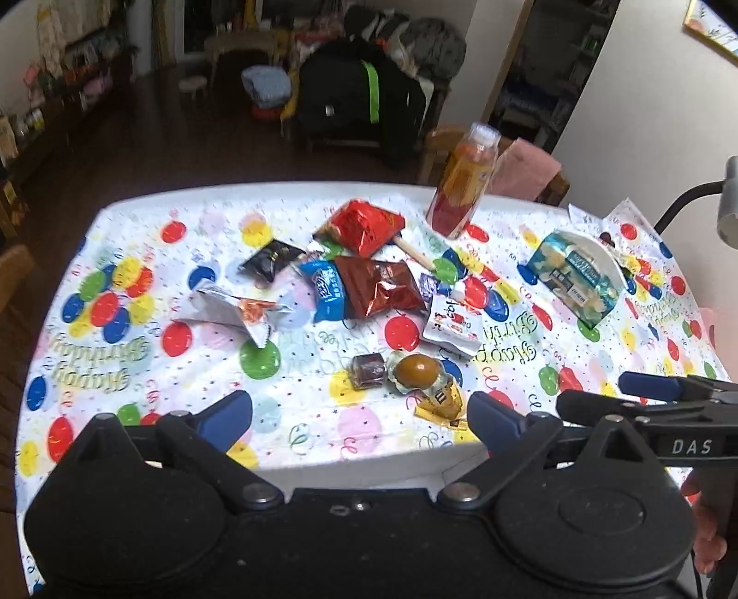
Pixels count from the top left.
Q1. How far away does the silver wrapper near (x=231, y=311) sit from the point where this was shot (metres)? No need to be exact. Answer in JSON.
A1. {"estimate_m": 0.33}

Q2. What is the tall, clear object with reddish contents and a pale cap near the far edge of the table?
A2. Bottle

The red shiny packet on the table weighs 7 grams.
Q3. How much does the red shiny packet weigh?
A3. 7 grams

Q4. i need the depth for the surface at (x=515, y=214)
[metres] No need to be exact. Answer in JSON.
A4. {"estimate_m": 0.61}

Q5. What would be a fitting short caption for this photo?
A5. Robot gripper over snacks on a party table

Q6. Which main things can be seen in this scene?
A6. Table, tablecloth, snack packets, bottle, gripper

